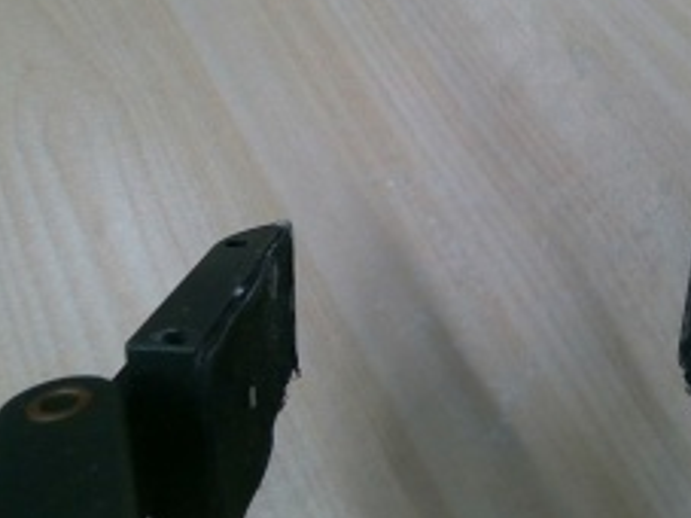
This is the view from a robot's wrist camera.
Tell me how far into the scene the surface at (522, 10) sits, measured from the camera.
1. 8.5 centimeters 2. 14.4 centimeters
2

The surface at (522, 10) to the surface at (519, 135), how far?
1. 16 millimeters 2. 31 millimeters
2

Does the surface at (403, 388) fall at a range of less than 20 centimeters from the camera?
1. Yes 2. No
1

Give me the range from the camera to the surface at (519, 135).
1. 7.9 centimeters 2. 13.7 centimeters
2

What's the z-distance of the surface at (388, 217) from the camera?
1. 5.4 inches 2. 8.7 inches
1

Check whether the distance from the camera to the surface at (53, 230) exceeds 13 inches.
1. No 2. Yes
1

